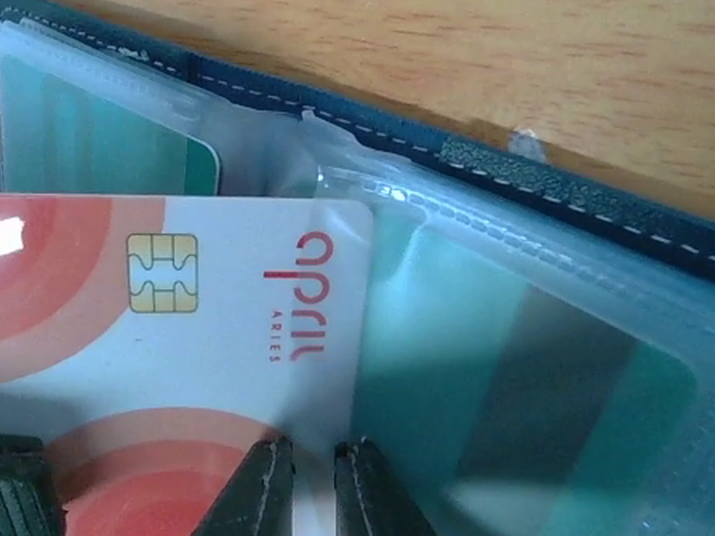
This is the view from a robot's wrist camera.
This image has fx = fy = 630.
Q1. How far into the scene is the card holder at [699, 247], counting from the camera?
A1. about 67 millimeters

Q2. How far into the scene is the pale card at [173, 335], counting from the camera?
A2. about 82 millimeters

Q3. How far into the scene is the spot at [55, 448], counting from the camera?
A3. about 86 millimeters

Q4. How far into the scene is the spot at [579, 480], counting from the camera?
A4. about 76 millimeters

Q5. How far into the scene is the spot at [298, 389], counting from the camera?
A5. about 88 millimeters

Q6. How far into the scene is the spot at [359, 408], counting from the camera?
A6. about 91 millimeters

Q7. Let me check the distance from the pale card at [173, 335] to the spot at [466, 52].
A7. about 51 millimeters

